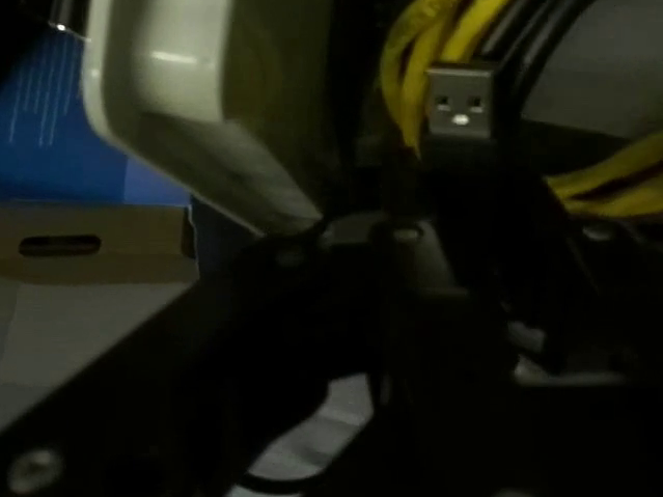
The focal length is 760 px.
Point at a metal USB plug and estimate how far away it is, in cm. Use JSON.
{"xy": [461, 101], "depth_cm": 15.4}
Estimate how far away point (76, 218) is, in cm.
30.9
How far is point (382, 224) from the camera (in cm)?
13.0
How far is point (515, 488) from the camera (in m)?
0.068
